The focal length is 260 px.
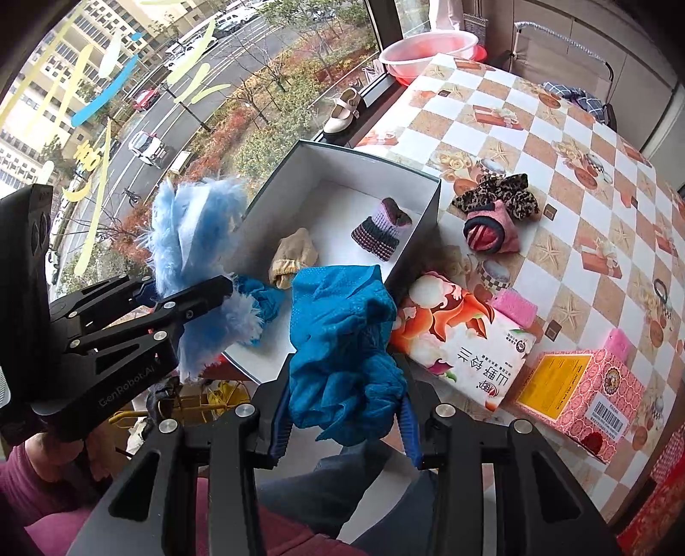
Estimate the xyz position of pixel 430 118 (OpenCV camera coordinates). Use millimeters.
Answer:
(154, -315, 384)

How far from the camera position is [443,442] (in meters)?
0.06

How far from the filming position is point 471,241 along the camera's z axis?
1.014 feet

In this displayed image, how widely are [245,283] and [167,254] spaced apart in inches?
8.39

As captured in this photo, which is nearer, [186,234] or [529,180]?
[186,234]

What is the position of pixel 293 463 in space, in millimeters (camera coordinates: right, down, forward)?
(-196, 652, 841)

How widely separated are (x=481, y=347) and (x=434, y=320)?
0.187 ft

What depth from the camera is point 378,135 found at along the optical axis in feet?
1.33

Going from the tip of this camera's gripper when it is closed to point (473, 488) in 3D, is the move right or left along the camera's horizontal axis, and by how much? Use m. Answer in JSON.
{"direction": "right", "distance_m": 0.028}

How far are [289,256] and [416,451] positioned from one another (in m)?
0.30

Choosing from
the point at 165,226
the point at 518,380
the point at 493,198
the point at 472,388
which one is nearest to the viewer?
the point at 165,226

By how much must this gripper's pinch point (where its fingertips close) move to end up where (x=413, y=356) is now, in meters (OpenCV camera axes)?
(0.068, 0.028, 0.127)

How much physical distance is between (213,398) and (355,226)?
34.24 inches

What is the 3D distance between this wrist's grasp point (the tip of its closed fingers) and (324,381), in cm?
4.0

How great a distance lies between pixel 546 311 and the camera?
27.5 cm

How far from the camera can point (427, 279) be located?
10.63 inches

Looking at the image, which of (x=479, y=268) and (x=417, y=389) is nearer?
(x=417, y=389)

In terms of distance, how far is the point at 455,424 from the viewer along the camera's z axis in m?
0.07

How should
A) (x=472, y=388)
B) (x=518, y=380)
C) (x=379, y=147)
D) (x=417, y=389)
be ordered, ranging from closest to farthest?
(x=417, y=389)
(x=472, y=388)
(x=518, y=380)
(x=379, y=147)

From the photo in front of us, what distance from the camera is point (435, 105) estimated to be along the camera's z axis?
0.39m

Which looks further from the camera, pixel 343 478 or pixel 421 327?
pixel 343 478

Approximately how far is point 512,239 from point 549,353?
0.15 metres

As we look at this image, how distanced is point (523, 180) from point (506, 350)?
0.796ft

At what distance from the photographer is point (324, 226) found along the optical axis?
0.39 meters

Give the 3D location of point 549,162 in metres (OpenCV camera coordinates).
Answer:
(0.347, -0.221, 0.307)

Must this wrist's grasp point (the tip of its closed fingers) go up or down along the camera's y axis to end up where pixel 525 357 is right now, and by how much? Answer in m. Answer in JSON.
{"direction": "down", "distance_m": 0.031}

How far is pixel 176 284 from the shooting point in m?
0.14
